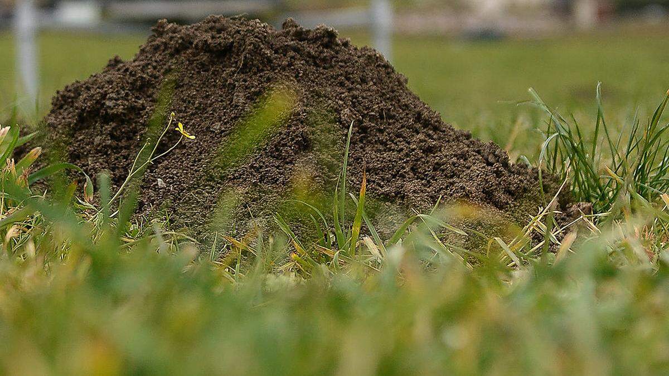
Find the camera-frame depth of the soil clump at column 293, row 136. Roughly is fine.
817 millimetres
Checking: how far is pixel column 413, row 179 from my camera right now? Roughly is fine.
820 millimetres
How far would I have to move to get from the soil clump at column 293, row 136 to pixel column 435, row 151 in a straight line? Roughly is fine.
103 millimetres
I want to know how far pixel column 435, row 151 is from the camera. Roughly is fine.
841 millimetres
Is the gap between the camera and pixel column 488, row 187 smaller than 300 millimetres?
no
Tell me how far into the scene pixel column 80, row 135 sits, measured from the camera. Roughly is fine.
886 millimetres
